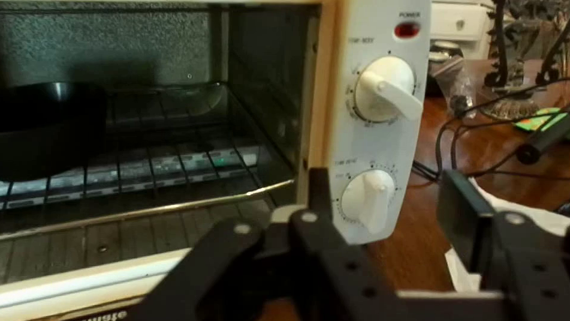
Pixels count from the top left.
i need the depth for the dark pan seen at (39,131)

25.9 centimetres

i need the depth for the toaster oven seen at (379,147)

27.5 centimetres

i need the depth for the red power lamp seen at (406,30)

24.4 centimetres

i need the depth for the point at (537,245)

10.6 centimetres

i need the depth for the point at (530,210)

31.2 centimetres

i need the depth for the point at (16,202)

31.7 centimetres

